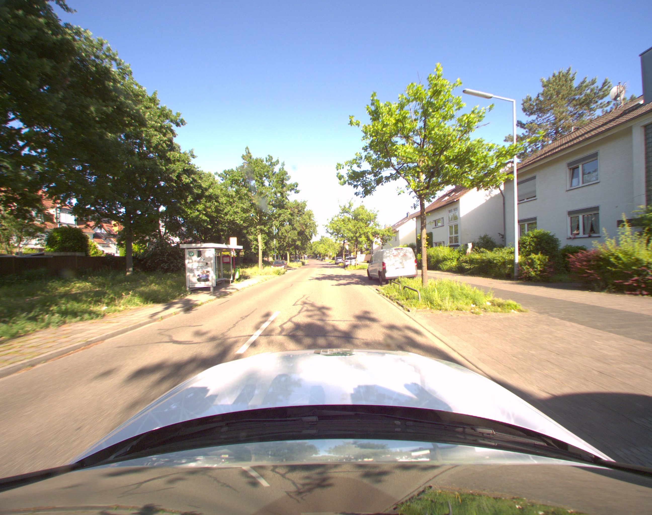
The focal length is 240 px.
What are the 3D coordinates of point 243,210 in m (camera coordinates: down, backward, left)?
(-4.20, -22.70, 8.10)

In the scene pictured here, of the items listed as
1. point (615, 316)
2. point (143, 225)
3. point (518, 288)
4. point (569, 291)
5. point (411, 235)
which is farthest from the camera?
point (411, 235)

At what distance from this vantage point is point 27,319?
5863mm

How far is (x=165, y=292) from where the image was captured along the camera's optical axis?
10.2 meters

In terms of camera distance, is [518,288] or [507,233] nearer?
[518,288]

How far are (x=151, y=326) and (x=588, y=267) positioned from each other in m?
13.7

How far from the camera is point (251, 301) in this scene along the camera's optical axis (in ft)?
30.4

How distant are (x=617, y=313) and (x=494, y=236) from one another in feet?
76.2

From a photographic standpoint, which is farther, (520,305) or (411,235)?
(411,235)

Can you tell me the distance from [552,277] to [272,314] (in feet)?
40.7

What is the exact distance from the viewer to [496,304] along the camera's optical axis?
6452 mm

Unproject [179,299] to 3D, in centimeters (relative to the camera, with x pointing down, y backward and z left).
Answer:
(180, -1025, 635)

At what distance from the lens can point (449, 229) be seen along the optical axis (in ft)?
91.2

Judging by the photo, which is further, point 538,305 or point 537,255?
point 537,255

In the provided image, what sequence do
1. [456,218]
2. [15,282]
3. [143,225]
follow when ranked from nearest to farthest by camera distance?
[15,282], [143,225], [456,218]

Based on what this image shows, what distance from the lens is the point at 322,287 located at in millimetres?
12461

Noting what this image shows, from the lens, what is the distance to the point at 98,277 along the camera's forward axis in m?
17.6

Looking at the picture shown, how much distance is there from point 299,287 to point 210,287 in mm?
5196

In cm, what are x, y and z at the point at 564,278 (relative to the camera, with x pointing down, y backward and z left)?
(94, -1050, -1007)

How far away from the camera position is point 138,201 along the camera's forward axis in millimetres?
18191

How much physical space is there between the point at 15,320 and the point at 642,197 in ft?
72.6

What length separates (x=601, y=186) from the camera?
1250 centimetres

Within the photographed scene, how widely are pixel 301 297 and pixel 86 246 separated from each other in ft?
82.7
